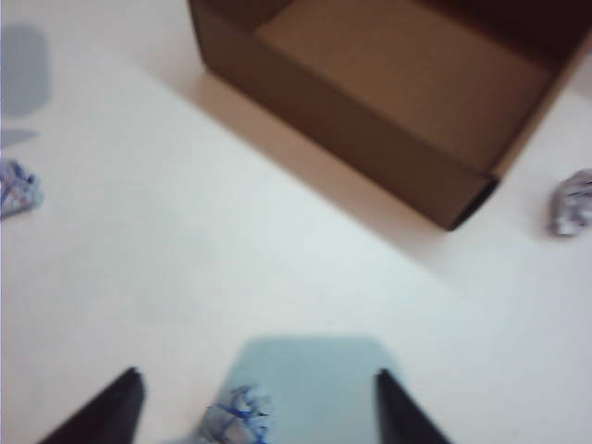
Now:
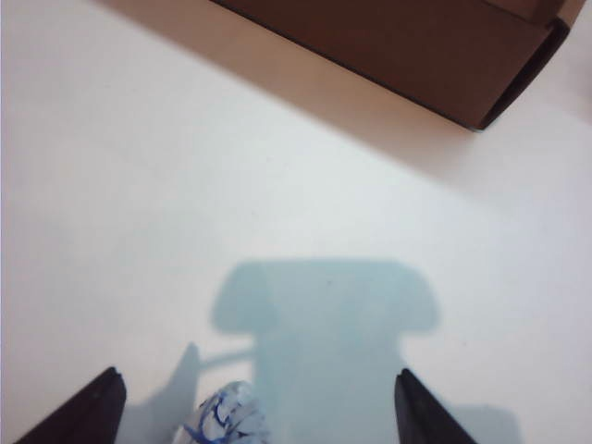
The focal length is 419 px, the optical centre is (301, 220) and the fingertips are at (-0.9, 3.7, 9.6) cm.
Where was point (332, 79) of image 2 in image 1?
[346, 175]
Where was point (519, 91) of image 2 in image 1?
[473, 211]
